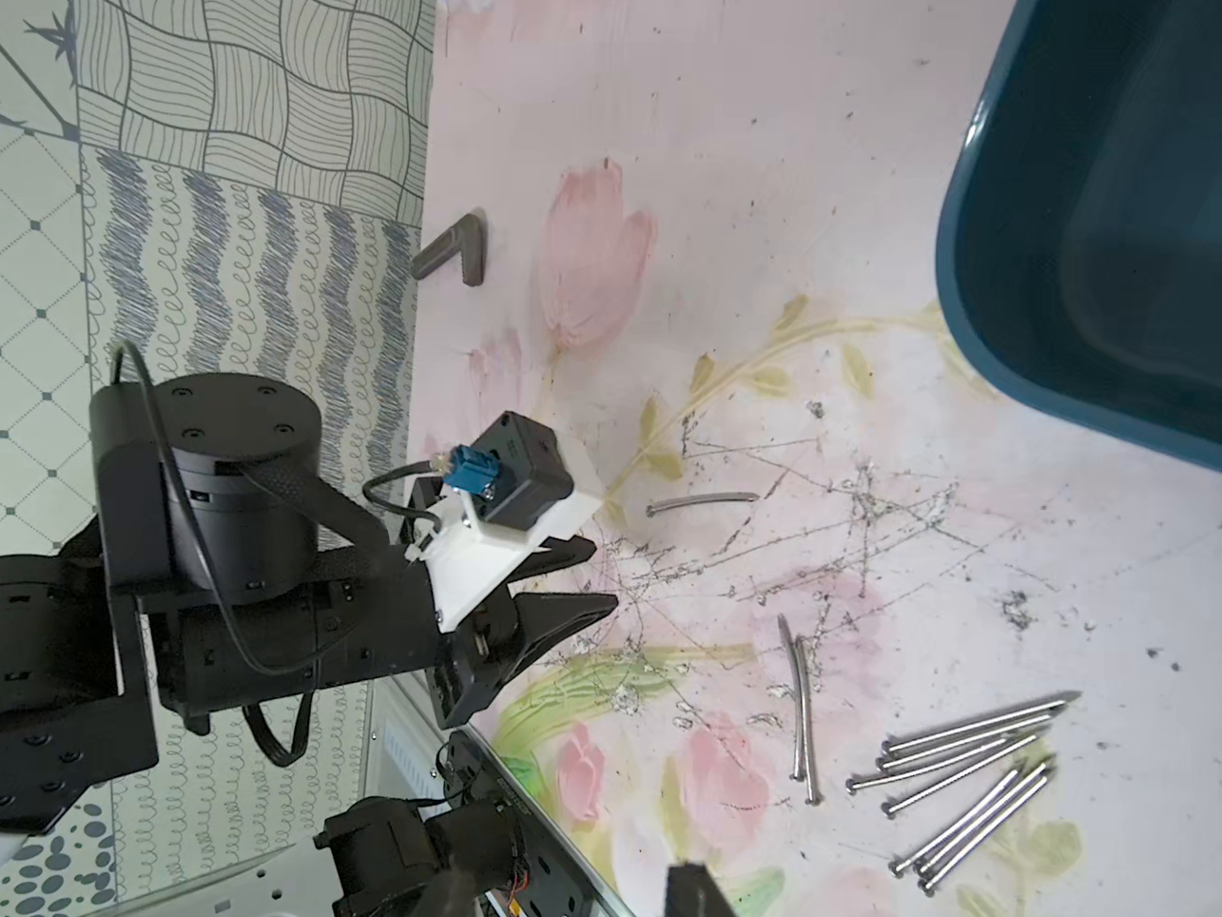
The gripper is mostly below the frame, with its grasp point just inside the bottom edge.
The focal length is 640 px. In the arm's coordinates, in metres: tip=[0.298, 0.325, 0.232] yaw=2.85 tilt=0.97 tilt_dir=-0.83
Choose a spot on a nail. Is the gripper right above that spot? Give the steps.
Nail: pixel (903, 863)
Where the gripper would land: (1042, 679)
Offset right in the picture ≈ -0.048 m
Offset up in the picture ≈ -0.083 m
Picture right, in the arm's axes = (cos(yaw), sin(yaw)) = (cos(2.85), sin(2.85)) = (-0.958, 0.287)
Picture up, in the arm's axes = (-sin(yaw), cos(yaw)) = (-0.287, -0.958)
Move = offset right × picture right + offset up × picture up = -0.048 × (-0.958, 0.287) + (-0.083) × (-0.287, -0.958) = (0.070, 0.066) m
New position = tip + move = (0.298, 0.325) + (0.070, 0.066) = (0.368, 0.391) m
Distance to move = √(0.070² + 0.066²) = 0.096 m
Lined up (within 0.02 m)? 0.096 ≥ 0.02, so no
